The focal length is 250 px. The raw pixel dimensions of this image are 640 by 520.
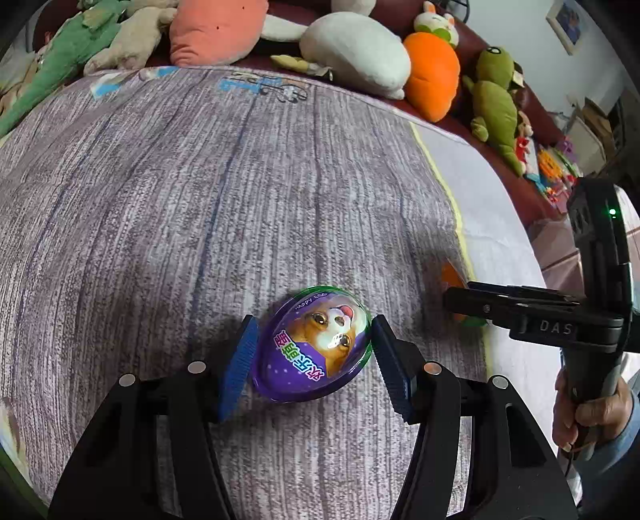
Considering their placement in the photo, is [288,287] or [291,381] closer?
[291,381]

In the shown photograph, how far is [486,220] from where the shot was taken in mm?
279

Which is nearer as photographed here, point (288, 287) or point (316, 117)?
point (288, 287)

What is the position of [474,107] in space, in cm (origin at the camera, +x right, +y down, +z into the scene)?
(61.7, -58.4, 65.2)

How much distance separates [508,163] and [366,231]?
2.909ft

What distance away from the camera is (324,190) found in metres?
0.20

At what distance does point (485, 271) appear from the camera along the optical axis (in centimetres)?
22.9

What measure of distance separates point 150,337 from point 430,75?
2.899ft

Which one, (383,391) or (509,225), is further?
(509,225)

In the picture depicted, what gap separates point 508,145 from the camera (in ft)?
2.03

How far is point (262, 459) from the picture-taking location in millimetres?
99

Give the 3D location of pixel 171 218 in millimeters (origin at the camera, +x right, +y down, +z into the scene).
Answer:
(-98, -29, 149)

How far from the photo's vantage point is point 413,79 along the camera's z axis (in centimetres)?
56.7

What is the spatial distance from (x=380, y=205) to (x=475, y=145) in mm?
750

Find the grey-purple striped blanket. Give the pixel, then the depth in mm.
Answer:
[199,192], 166 mm

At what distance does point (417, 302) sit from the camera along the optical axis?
179 mm

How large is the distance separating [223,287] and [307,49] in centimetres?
54.8

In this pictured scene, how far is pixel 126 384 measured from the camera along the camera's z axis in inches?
2.22
